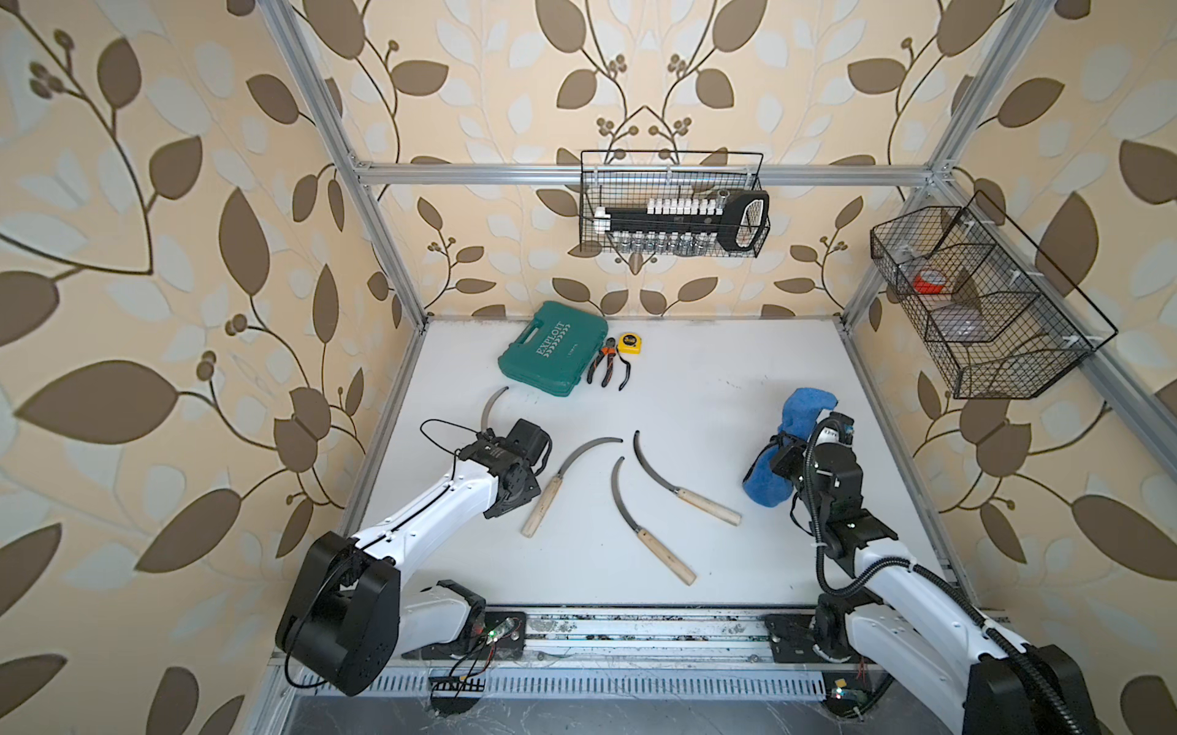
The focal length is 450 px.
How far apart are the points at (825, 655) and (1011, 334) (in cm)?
59.9
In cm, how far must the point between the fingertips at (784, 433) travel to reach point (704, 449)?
17.3
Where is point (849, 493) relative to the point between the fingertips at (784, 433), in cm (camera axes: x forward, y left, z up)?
-22.3, -0.4, -5.1
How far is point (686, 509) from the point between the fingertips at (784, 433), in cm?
24.0
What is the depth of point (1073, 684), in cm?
40.7
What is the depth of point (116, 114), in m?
0.51
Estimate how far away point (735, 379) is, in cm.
110.6
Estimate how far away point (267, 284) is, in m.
0.73
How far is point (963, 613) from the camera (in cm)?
47.5
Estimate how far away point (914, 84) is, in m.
0.82
